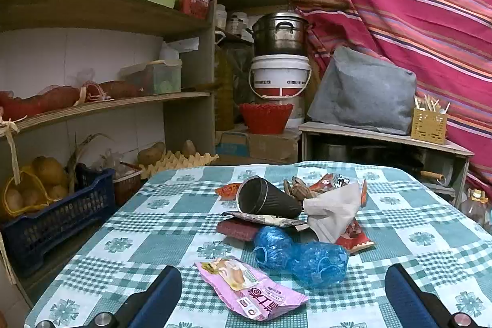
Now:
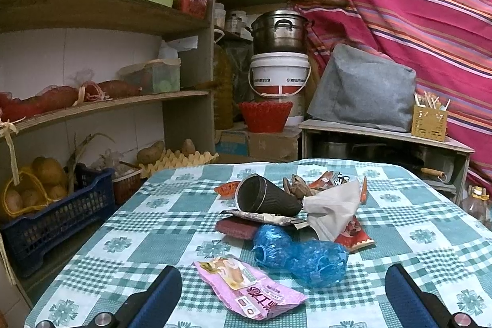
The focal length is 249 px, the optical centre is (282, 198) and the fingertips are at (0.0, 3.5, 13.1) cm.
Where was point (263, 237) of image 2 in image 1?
[264, 238]
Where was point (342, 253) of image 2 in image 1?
[343, 255]
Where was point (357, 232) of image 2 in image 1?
[356, 234]
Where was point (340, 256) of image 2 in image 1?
[340, 258]
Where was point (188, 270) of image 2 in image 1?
[189, 270]
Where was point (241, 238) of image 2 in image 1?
[242, 239]
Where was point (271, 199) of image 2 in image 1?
[272, 201]
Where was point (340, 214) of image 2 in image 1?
[341, 216]
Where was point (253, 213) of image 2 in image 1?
[254, 215]
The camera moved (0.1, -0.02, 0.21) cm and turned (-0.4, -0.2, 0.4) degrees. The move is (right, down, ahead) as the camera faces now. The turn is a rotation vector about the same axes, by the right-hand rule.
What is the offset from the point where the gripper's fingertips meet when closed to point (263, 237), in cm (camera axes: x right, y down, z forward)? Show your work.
In image 1: (264, 238)
Lens distortion: small
With the camera's turn undone = (264, 238) rotated by (0.4, 0.2, -0.4) degrees = (265, 236)
Parallax in x = 265 − 263 = 2 px, too small to triangulate
Depth ≈ 30.4 cm
Right of the camera = (x − centre x) × depth / focal length = (263 − 282) × 30.4 / 249 = -2.3 cm
Down from the camera = (y − centre y) × depth / focal length = (237 − 198) × 30.4 / 249 = 4.8 cm
Offset = (right, down, depth) − fingertips = (-2.3, 4.8, 30.4) − (0.0, 3.5, 13.1) = (-2.3, 1.3, 17.3) cm
Would the fingertips close on that exact spot? no
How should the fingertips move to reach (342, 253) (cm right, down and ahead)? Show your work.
In image 1: (343, 255)
Lens distortion: small
With the camera's turn undone = (343, 255) rotated by (0.4, 0.2, -0.4) degrees = (344, 253)
Parallax in x = 344 − 342 = 2 px, too small to triangulate
Depth ≈ 24.7 cm
Right of the camera ≈ 6.2 cm
Down from the camera ≈ 5.7 cm
Offset = (right, down, depth) − fingertips = (6.2, 5.7, 24.7) − (0.0, 3.5, 13.1) = (6.2, 2.2, 11.6) cm
Would the fingertips close on that exact spot? no
